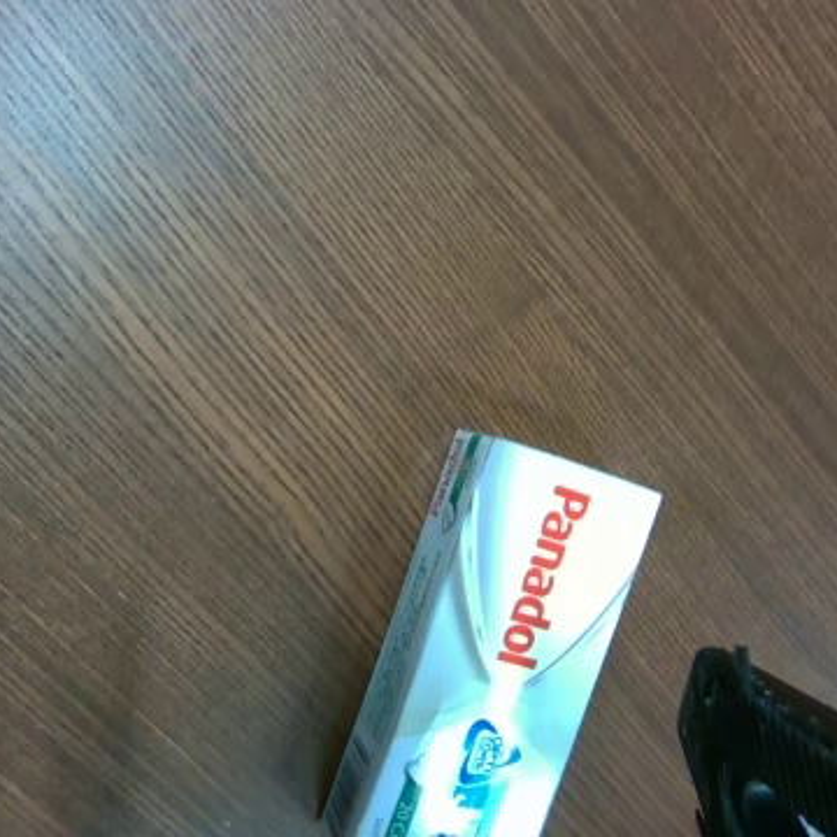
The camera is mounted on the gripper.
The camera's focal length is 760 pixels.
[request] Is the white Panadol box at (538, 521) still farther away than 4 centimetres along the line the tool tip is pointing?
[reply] yep
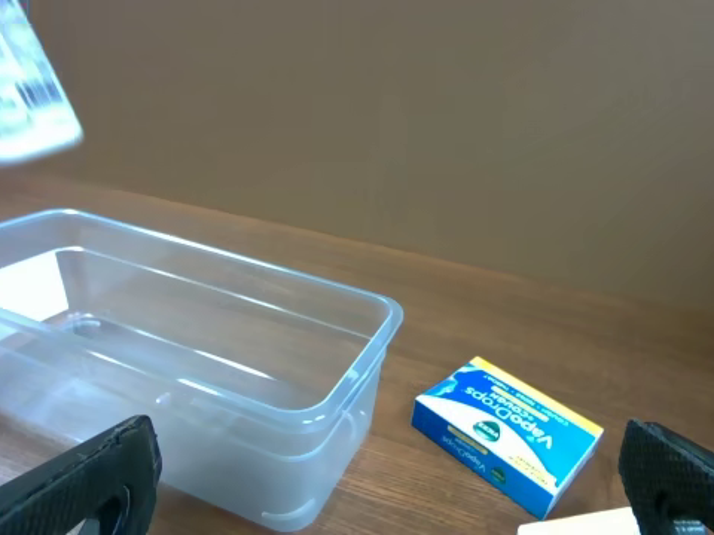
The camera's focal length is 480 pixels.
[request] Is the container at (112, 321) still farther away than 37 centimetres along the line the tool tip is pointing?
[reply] nope
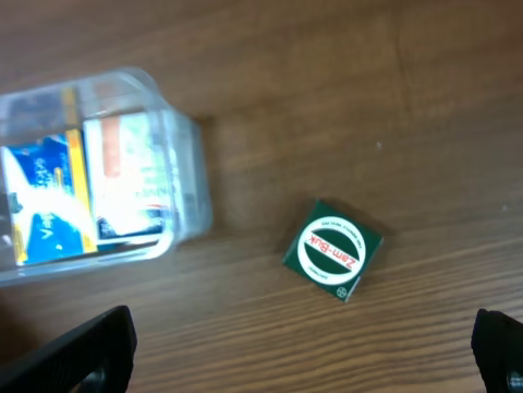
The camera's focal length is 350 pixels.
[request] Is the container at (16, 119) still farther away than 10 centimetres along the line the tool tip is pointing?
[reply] yep
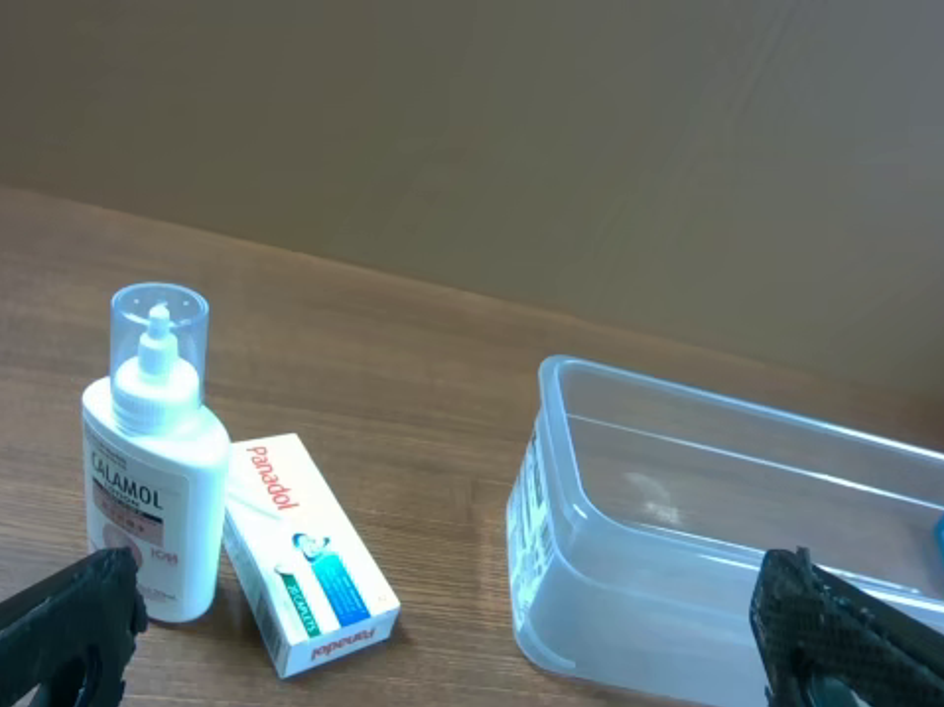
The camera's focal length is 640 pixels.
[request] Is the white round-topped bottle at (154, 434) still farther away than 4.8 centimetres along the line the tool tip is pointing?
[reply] yep
